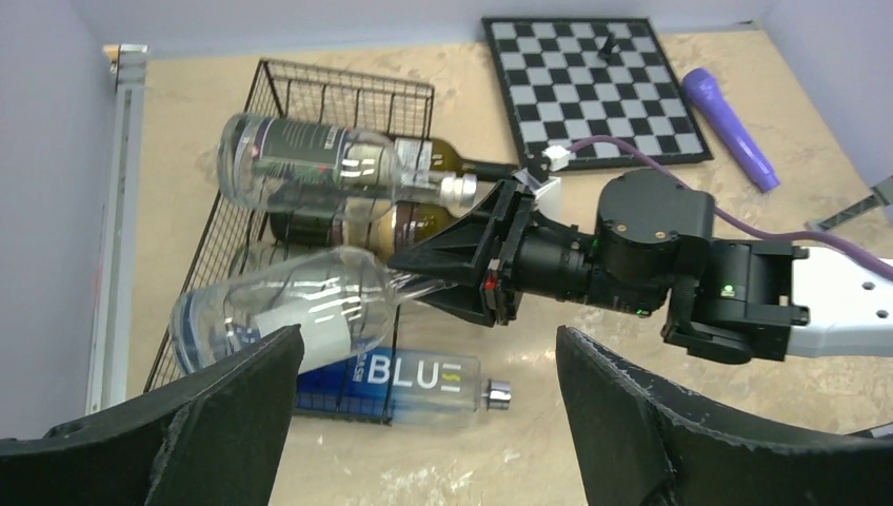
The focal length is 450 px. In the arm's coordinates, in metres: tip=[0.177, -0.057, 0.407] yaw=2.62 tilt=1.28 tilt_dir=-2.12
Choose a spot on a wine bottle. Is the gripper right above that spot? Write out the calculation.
Wine bottle: pixel (296, 166)
Spot straight below the gripper: (401, 428)
Error right in the image ≈ -0.109 m
Error up in the image ≈ 0.202 m
Image right, in the arm's axes = (cos(yaw), sin(yaw)) = (cos(2.62), sin(2.62)) = (-0.867, 0.498)
Image up, in the arm's axes = (-sin(yaw), cos(yaw)) = (-0.498, -0.867)
Move = error right × image right + error up × image up = -0.109 × (-0.867, 0.498) + 0.202 × (-0.498, -0.867) = (-0.006, -0.229) m
Goal = tip + move = (0.177, -0.057) + (-0.006, -0.229) = (0.171, -0.286) m
Distance to move = √((-0.006)² + (-0.229)²) = 0.229 m
Lined up (within 0.02 m)? 0.229 ≥ 0.02, so no
